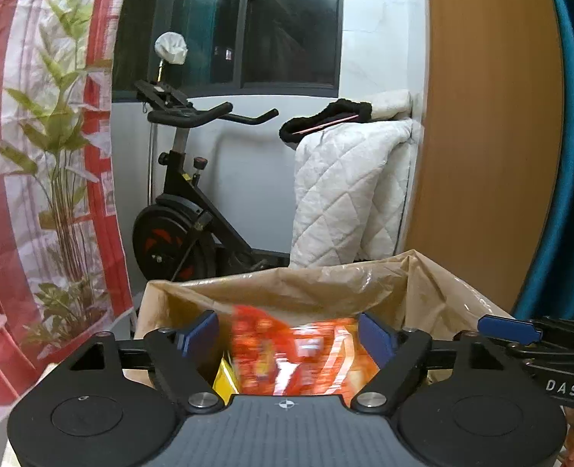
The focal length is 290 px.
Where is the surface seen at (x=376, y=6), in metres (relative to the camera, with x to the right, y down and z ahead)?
(0.362, -0.947, 0.875)

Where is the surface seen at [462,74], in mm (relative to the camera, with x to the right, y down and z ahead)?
(327, -305, 407)

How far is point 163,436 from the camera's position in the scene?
43mm

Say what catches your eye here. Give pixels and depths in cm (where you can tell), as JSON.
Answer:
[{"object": "motion-blurred orange snack packet", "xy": [305, 356]}, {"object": "white quilted blanket", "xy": [351, 196], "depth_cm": 68.3}, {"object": "black exercise bike", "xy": [182, 222], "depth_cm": 109.7}, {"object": "wooden panel", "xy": [484, 161], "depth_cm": 45.1}, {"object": "crinkled tan plastic bag", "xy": [293, 286], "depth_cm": 29.0}, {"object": "yellow packet", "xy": [225, 378], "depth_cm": 25.0}]

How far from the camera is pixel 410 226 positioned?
546 millimetres

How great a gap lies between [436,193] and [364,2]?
0.97 metres

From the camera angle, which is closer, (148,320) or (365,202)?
(148,320)

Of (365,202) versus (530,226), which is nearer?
(530,226)

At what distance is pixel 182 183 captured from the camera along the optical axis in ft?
3.55

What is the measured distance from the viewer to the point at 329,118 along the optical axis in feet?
2.75

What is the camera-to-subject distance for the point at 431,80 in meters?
0.43

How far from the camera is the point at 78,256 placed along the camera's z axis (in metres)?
0.74

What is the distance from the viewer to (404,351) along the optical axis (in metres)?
0.08

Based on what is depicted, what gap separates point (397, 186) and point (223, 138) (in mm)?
911

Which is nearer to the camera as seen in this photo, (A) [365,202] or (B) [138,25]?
(A) [365,202]

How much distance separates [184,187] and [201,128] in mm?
426

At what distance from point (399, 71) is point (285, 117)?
520mm

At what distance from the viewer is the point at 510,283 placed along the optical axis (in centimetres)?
50.9
